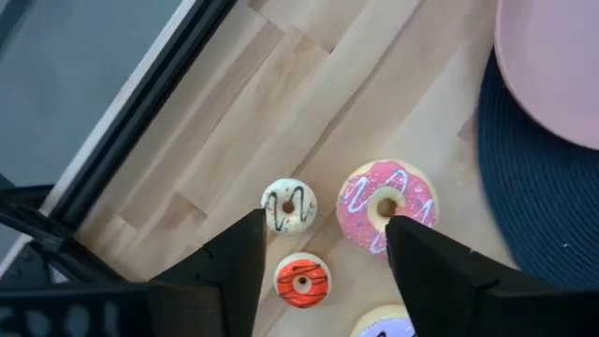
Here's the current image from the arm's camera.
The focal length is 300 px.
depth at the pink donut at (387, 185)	24 centimetres
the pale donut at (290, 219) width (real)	5 centimetres
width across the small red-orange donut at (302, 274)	5 centimetres
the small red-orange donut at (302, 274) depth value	26 centimetres
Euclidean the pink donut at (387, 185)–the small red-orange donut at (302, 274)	11 centimetres
